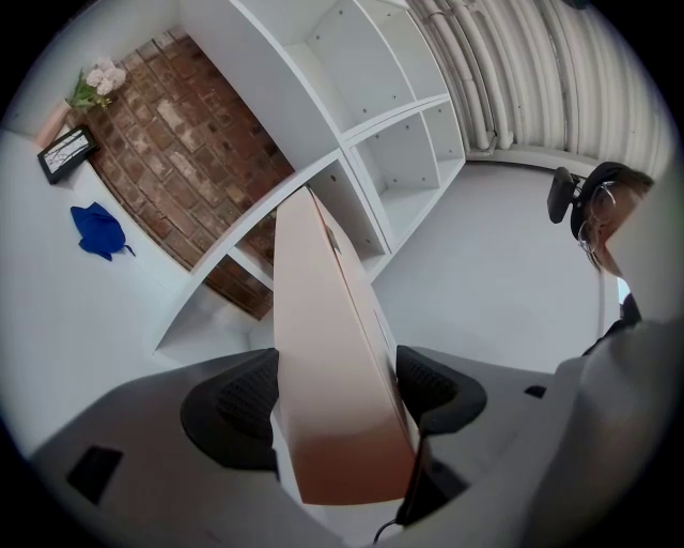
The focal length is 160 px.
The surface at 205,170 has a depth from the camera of 13 inches.
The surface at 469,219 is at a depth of 29 inches.
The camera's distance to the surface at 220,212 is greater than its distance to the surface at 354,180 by 5 inches.
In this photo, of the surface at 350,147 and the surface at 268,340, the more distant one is the surface at 268,340.
